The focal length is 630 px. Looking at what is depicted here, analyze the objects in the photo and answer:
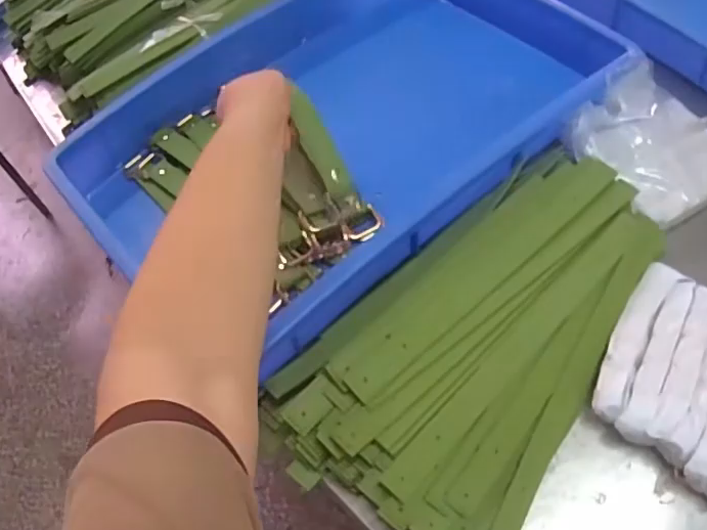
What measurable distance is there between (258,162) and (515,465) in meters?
0.298

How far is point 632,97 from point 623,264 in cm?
21.1

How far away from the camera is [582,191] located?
0.554 metres

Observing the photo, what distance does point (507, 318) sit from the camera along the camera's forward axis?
0.494 meters

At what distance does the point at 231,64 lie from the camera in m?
0.743

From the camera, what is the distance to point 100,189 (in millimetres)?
676

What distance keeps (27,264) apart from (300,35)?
1274mm

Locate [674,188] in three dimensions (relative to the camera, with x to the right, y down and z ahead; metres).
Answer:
(0.307, -0.085, 0.555)

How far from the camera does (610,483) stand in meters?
0.448

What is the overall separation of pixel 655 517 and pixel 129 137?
0.673 m

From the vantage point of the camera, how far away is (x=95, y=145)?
678 mm

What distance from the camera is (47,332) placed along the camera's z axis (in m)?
1.588

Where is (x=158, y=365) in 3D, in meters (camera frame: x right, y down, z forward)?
(-0.108, 0.051, 0.332)

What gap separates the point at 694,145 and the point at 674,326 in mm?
225

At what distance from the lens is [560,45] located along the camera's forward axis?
0.688 meters

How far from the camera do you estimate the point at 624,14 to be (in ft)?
2.336

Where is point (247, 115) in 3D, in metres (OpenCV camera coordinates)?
(-0.084, -0.116, 0.474)
